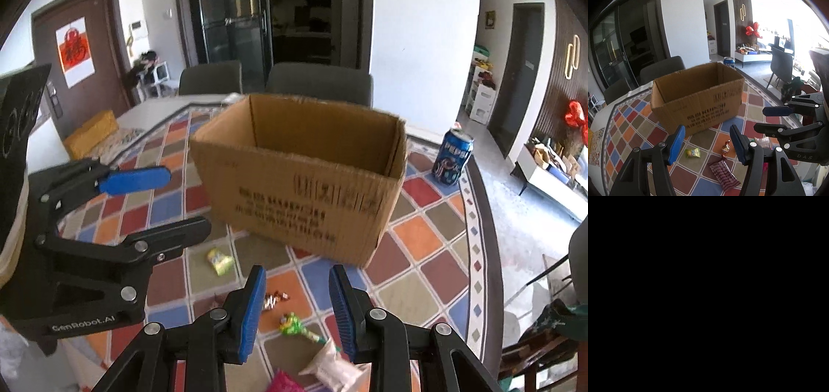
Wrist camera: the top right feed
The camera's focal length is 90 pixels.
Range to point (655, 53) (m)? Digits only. 1.251
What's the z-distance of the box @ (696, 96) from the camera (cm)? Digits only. 18.3
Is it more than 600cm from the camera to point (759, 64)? No.
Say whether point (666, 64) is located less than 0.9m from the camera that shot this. Yes.
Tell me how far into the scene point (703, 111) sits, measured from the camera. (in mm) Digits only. 219
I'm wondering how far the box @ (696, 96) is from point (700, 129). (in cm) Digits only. 12.8
